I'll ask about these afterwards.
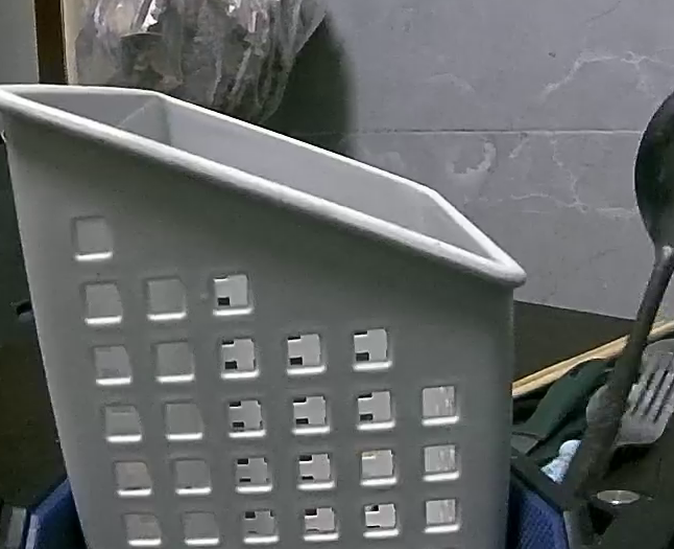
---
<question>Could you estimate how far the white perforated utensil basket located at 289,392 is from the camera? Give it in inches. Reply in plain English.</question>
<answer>Estimated at 4.2 in.</answer>
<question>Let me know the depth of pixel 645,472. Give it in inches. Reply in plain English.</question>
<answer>That's 13.3 in.</answer>
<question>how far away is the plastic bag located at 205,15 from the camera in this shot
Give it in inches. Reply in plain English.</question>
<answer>Roughly 24.3 in from the viewpoint.</answer>
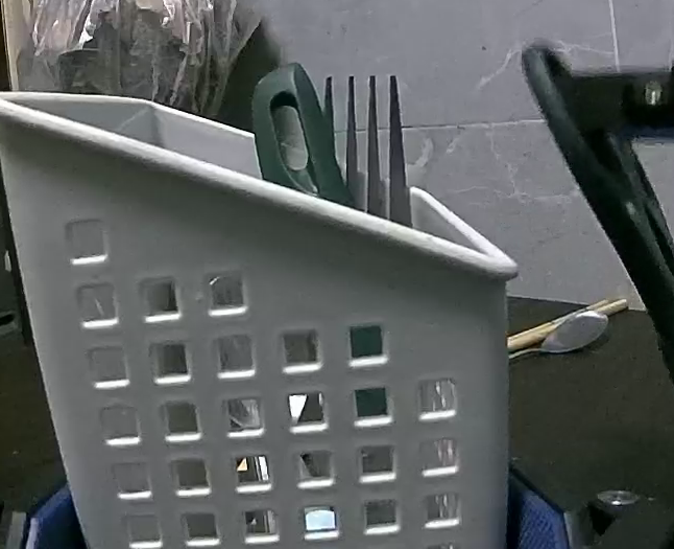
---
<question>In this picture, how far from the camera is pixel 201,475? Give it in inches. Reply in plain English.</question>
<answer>Estimated at 4.5 in.</answer>
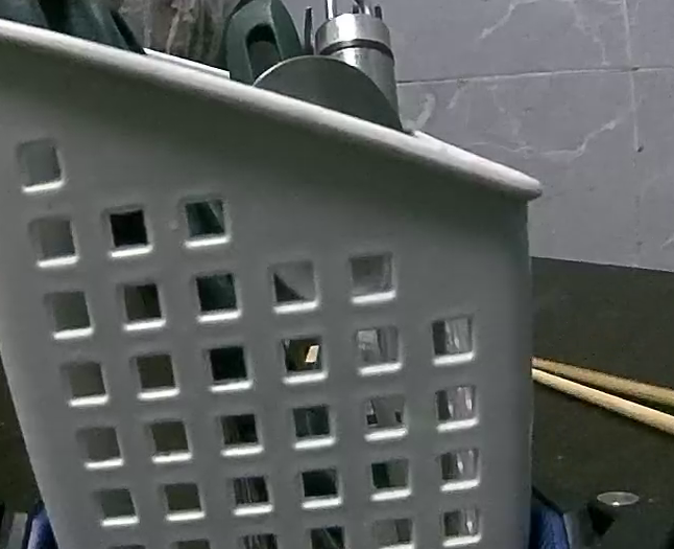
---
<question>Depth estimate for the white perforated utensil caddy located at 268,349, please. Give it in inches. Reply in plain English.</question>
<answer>Depth: 4.0 in.</answer>
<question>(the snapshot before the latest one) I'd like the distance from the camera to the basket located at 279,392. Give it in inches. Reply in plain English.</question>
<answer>4.3 in or so.</answer>
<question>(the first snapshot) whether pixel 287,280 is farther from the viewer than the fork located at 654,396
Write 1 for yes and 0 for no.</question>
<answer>0</answer>
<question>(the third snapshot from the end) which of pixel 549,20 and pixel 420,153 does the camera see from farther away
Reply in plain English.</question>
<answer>Pixel 420,153, I'd say.</answer>
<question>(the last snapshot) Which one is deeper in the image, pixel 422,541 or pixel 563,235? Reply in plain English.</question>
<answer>Pixel 563,235, by depth.</answer>
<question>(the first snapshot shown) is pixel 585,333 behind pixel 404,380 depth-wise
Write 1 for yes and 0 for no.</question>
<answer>1</answer>
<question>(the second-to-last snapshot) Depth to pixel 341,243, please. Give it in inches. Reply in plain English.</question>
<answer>Roughly 4.1 in.</answer>
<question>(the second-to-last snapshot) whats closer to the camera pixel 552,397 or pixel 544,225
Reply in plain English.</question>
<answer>Closer: pixel 552,397</answer>
